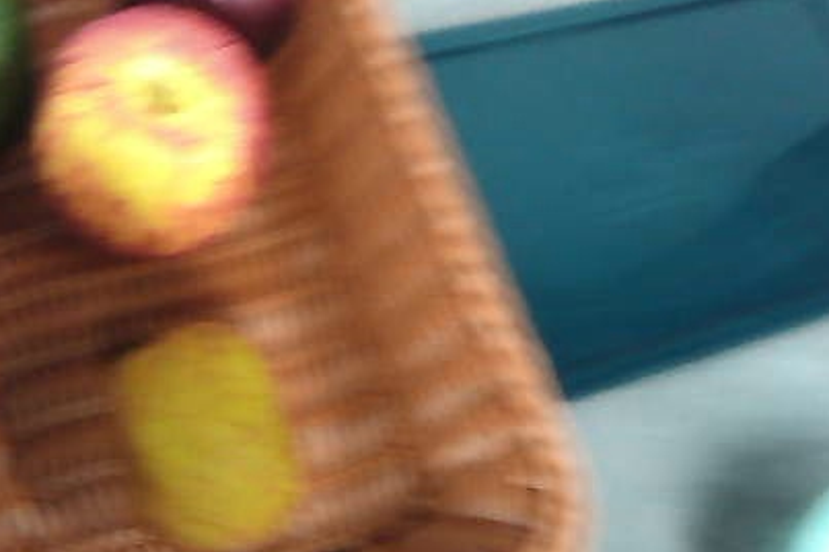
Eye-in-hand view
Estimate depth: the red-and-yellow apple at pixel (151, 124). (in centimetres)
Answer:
27 cm.
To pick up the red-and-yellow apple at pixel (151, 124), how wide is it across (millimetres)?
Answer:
66 mm.
